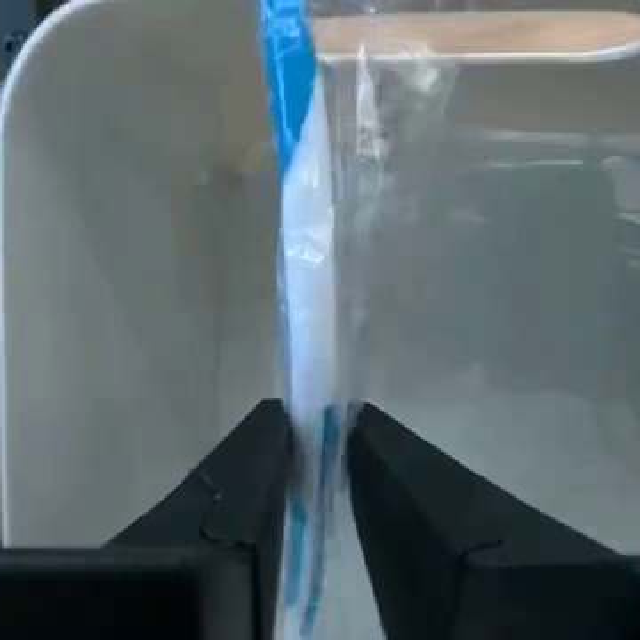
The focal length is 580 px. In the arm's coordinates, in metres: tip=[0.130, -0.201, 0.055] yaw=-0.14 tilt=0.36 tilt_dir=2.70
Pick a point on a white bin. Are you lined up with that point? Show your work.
White bin: pixel (98, 214)
Going straight down, the gripper lands at: (367, 343)
Offset right in the image ≈ -0.052 m
Offset up in the image ≈ 0.038 m
Image right, in the arm's axes = (cos(yaw), sin(yaw)) = (cos(-0.14), sin(-0.14)) = (0.990, -0.140)
Image up, in the arm's axes = (-sin(yaw), cos(yaw)) = (0.140, 0.990)
Move = offset right × image right + offset up × image up = -0.052 × (0.990, -0.140) + 0.038 × (0.140, 0.990) = (-0.046, 0.045) m
Target = tip + move = (0.130, -0.201) + (-0.046, 0.045) = (0.084, -0.156) m
Distance to move = √((-0.046)² + 0.045²) = 0.064 m
Lined up (within 0.02 m)? 0.064 ≥ 0.02, so no
